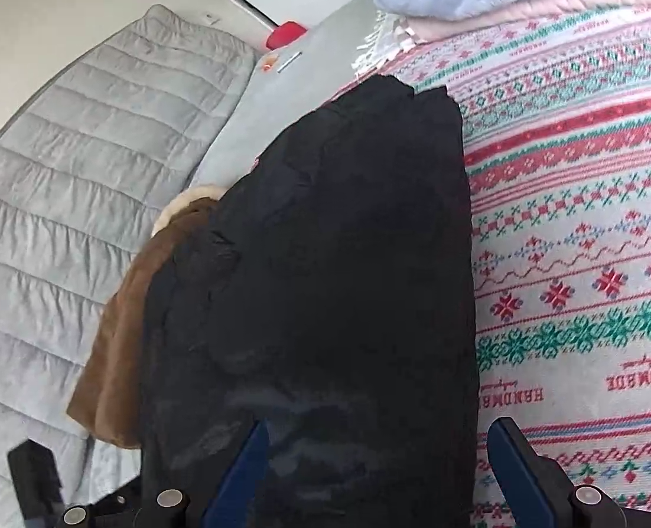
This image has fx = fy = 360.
Q: How far apart, point to point, are the spot at pixel (505, 479) and the spot at pixel (277, 262)?
A. 149 mm B. 89 mm
A: A. 149 mm
Q: How far apart, point to point, are the spot at pixel (595, 168) and the spot at pixel (139, 130)?
A. 601 mm B. 1107 mm
A: B. 1107 mm
Q: How far apart, point to point, are the spot at pixel (541, 492) and the spot at pixel (507, 463)?
A. 21 mm B. 10 mm C. 5 mm
A: A. 21 mm
Q: Measure how much further back the spot at pixel (277, 262) is relative to the spot at pixel (541, 492).
A. 266 mm B. 133 mm
A: B. 133 mm
Q: distance from camera to the spot at pixel (139, 130)?
A. 2599 mm B. 4330 mm C. 1560 mm D. 936 mm
A: D. 936 mm
Q: If I'm looking through this camera, how far away is the spot at pixel (507, 463)?
A. 166 mm B. 81 mm
A: B. 81 mm
